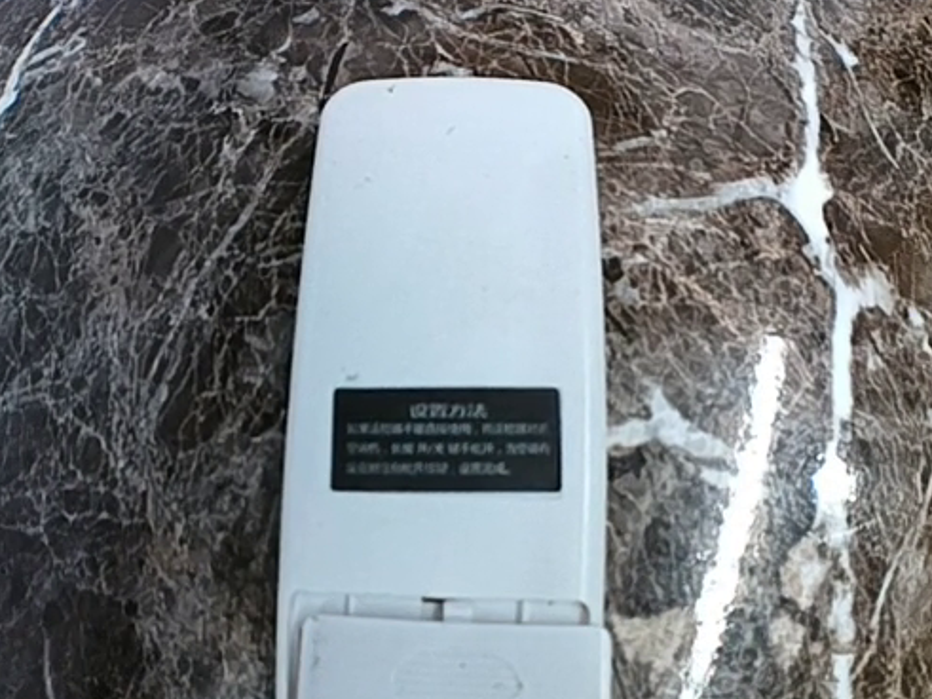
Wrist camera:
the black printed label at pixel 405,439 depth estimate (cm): 10.4
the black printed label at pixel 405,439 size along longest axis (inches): 1.4
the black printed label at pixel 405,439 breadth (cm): 1.6
